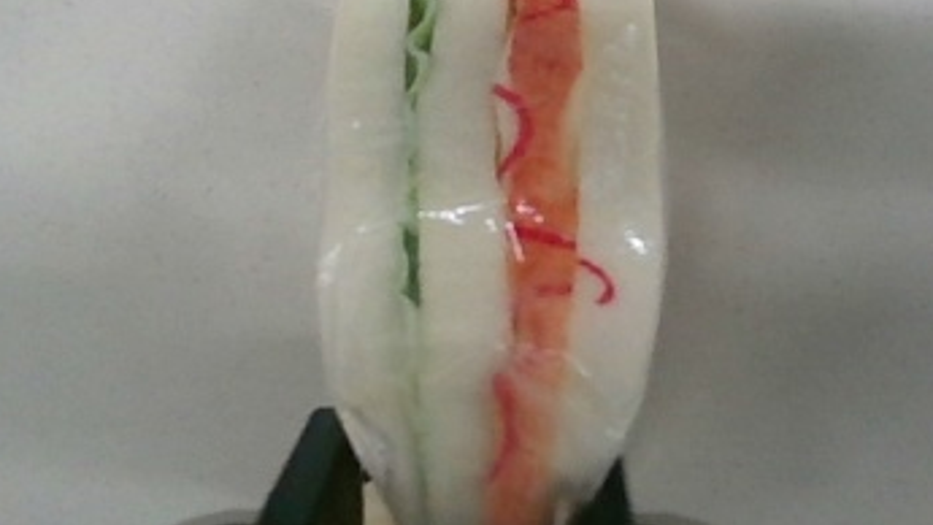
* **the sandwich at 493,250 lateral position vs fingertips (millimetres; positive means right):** 5
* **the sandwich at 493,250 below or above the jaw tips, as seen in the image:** above
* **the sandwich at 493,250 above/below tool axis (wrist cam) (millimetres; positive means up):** 39
